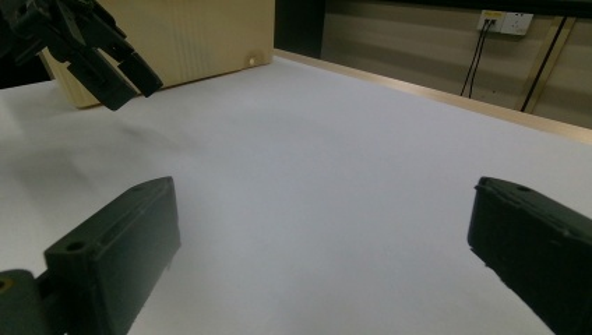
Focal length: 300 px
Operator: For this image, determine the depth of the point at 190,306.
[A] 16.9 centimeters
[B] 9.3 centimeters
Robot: A
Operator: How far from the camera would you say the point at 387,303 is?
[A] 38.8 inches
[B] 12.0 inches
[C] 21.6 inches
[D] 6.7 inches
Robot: D
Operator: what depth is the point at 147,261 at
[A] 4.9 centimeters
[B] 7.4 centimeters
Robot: B
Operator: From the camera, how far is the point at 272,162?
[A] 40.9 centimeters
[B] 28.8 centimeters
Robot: B
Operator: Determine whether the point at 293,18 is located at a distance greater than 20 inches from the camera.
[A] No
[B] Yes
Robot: B
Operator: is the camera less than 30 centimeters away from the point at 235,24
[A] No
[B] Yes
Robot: A
